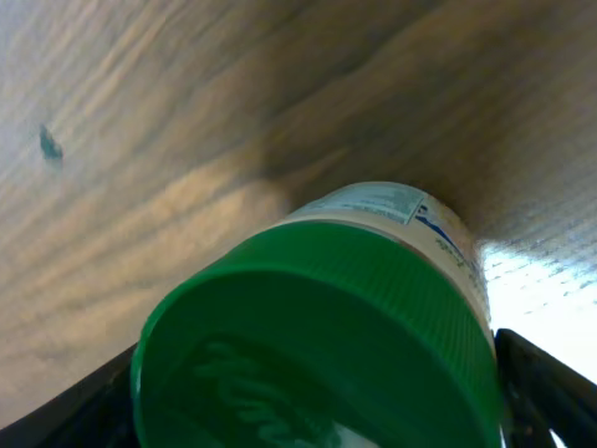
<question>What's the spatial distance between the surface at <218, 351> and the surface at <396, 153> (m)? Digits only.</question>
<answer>0.089</answer>
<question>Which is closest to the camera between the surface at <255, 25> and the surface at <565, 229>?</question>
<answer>surface at <565, 229></answer>
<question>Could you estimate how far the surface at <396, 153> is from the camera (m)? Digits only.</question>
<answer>0.131</answer>
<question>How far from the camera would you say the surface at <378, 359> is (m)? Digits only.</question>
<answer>0.061</answer>
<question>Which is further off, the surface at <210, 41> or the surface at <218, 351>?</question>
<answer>surface at <210, 41></answer>
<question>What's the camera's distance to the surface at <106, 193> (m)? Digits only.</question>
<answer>0.183</answer>
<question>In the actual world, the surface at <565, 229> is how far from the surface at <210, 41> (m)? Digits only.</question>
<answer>0.134</answer>
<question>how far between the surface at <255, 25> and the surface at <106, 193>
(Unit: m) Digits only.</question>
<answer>0.099</answer>
